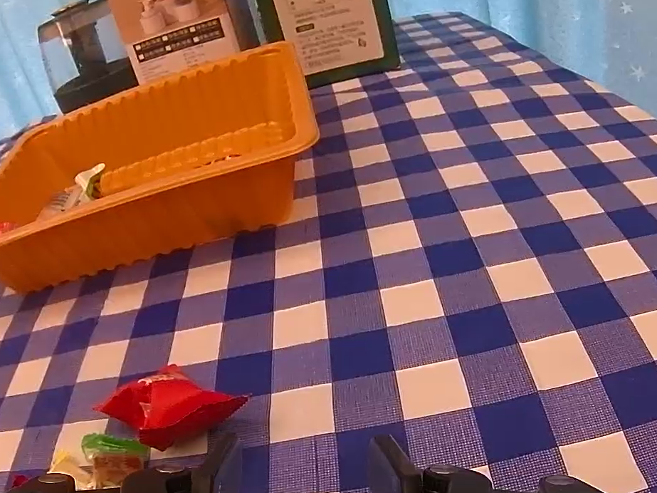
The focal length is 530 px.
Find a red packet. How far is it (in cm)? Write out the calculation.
Position in the image: (170, 402)
Edge pixels: (158, 371), (188, 442)
Apparent size = sqrt((188 - 158)^2 + (442 - 371)^2) = 77 px
True size: about 3.2 cm
Depth = focal length * true size / apparent size = 530 * 3.2 / 77 = 22.0 cm
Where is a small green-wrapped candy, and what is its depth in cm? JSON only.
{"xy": [114, 452], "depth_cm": 20.9}
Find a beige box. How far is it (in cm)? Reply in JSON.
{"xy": [179, 9], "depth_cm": 52.1}
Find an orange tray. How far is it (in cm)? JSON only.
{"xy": [164, 223], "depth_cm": 31.9}
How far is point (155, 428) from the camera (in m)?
0.201
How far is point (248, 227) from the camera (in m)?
0.336
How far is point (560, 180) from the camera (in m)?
0.301
